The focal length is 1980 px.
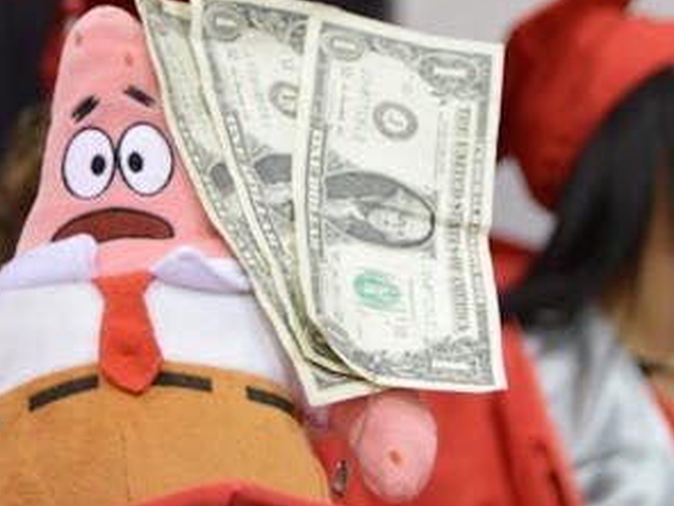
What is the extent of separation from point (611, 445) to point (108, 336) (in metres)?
1.03

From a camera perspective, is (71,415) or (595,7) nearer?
(71,415)

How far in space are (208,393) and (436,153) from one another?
284 millimetres

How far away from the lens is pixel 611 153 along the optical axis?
252 cm

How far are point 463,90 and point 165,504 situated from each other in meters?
0.55

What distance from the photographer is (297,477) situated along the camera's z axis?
4.84 feet

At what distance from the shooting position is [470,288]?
1.56m

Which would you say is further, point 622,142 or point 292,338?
point 622,142

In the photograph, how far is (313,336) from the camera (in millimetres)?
1495

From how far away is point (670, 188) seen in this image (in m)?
2.52

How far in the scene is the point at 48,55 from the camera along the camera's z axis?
2.51 meters

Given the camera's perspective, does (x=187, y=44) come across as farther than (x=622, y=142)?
No

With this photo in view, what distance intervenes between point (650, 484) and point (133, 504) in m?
1.13

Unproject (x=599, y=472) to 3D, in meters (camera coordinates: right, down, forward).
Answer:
(0.31, 0.26, 2.34)

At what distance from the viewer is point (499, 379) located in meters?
1.50

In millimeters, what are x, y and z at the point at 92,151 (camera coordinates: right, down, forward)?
(-194, -81, 1574)

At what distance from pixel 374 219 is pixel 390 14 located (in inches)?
288

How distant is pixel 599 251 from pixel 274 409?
111 cm

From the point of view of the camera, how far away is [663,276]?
254cm

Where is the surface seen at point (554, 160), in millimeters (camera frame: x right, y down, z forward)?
(275, -116, 2572)

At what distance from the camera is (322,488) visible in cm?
151
